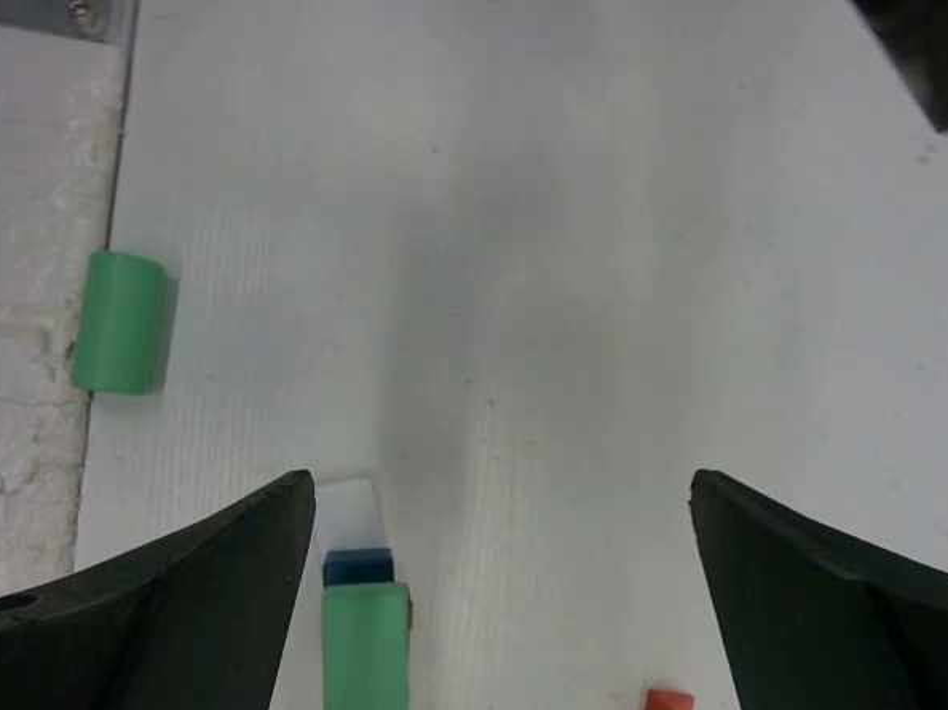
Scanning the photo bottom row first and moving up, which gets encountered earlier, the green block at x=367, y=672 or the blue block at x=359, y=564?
the green block
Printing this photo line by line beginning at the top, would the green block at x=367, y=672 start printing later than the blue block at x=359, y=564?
yes
